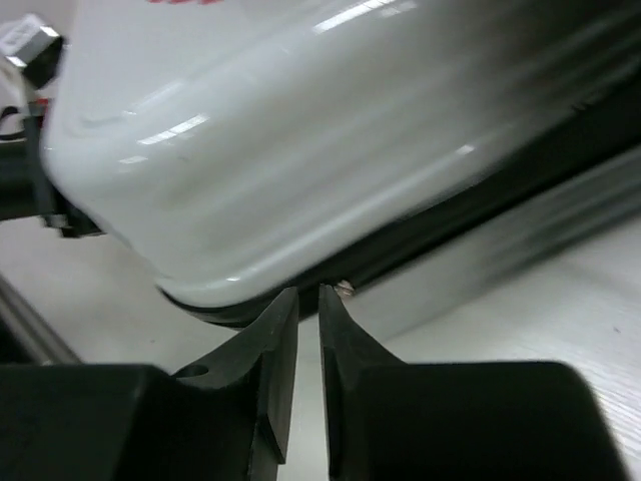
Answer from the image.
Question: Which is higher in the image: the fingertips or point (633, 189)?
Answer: Point (633, 189).

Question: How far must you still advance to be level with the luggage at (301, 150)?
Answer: 55 mm.

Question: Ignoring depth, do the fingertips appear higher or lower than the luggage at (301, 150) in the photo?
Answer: Lower.

